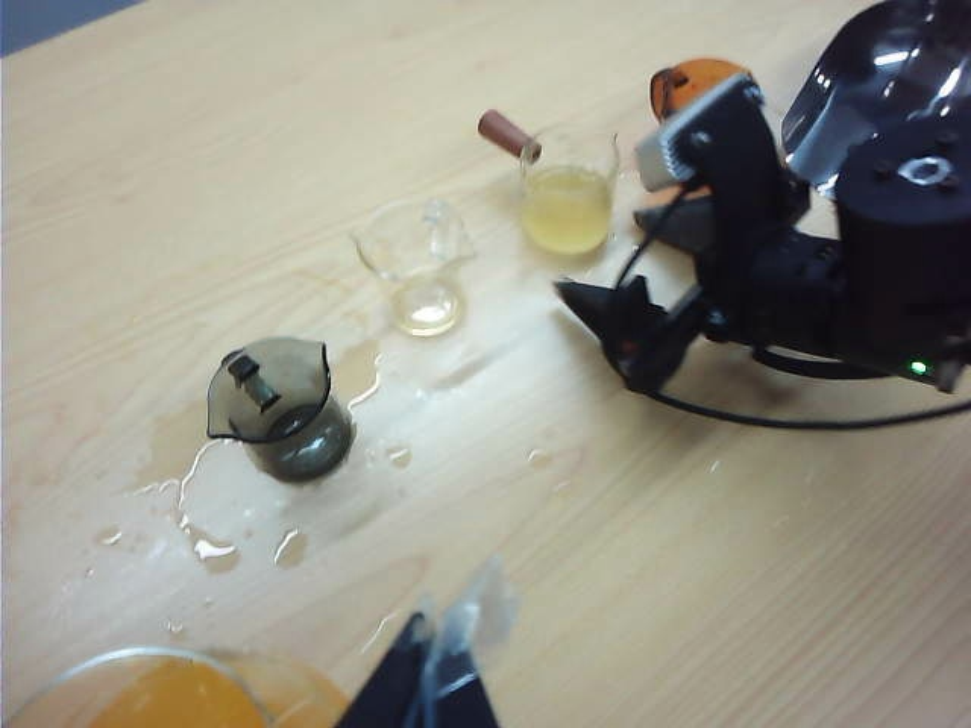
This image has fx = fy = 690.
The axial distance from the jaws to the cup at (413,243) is 37.4 cm.
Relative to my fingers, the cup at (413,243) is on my left.
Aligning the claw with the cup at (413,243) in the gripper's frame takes 5.1 cm to the left and 7.1 cm down.
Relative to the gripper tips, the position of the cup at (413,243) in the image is higher.
